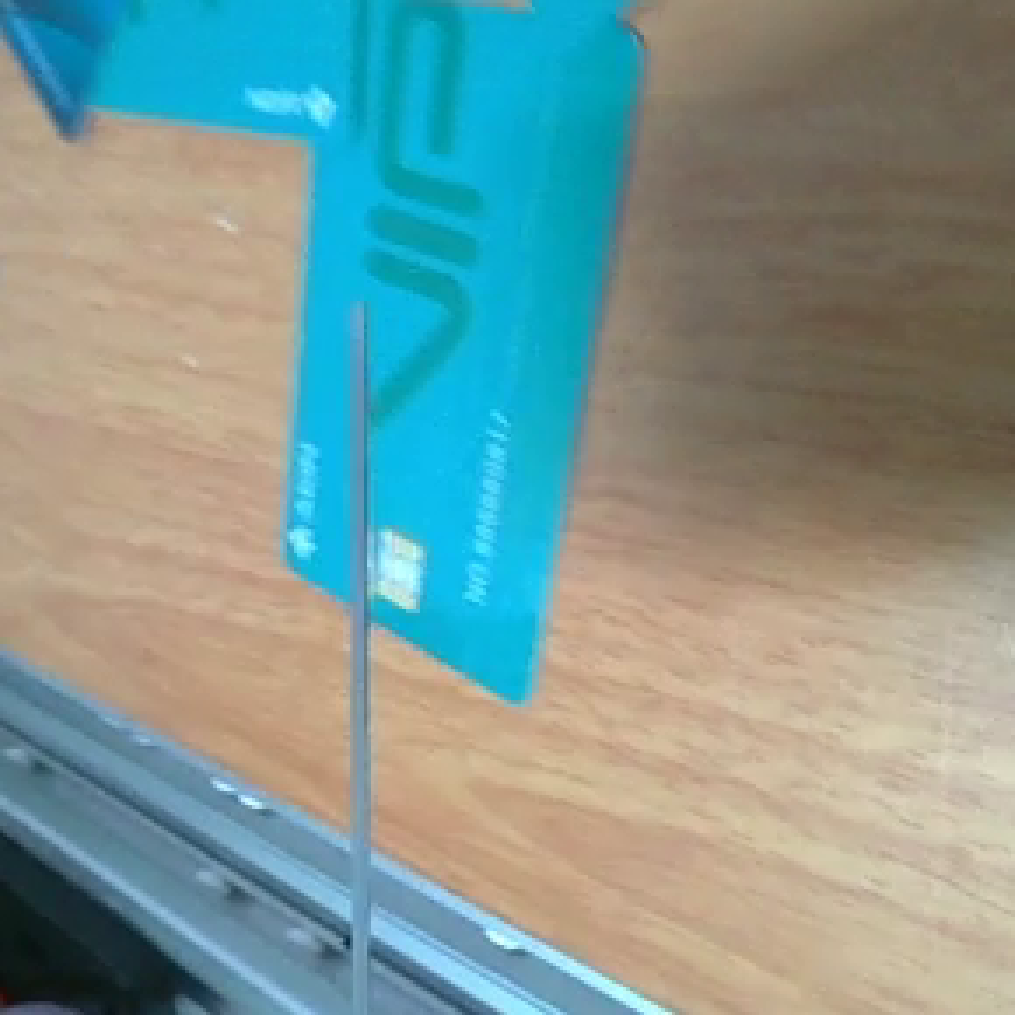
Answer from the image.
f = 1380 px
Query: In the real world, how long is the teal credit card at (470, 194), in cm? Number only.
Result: 8.5
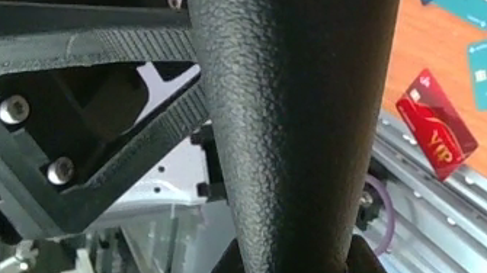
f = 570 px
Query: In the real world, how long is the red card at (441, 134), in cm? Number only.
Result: 8.1
